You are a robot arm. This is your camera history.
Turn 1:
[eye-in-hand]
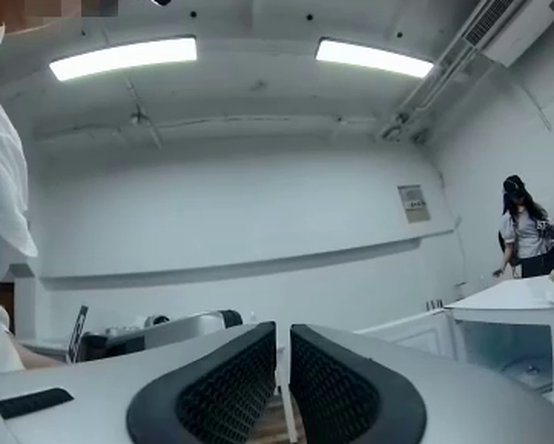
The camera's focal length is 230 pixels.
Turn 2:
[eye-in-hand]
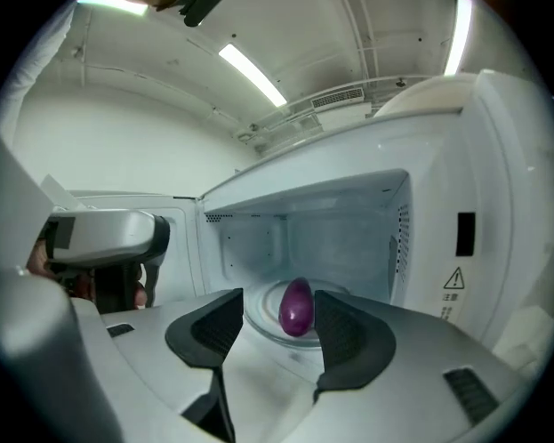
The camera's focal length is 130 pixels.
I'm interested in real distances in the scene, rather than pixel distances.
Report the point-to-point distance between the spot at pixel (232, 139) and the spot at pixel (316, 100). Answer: 192 cm.
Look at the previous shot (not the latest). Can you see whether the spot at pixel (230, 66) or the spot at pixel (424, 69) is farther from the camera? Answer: The spot at pixel (230, 66).
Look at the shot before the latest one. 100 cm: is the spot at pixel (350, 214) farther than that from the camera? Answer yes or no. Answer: Yes.
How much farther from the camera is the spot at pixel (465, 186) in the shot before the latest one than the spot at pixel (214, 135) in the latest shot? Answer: 38 cm.
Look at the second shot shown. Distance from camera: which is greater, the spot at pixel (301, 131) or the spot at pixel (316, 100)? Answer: The spot at pixel (301, 131).
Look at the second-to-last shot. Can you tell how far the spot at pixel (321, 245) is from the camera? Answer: 261 cm.
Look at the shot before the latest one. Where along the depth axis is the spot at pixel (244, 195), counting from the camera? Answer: 264 cm.
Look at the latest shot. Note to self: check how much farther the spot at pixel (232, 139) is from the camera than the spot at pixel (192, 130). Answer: 79 cm.
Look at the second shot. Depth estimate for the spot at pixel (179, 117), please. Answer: 166 cm.
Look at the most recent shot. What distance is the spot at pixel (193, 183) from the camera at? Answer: 201 cm.
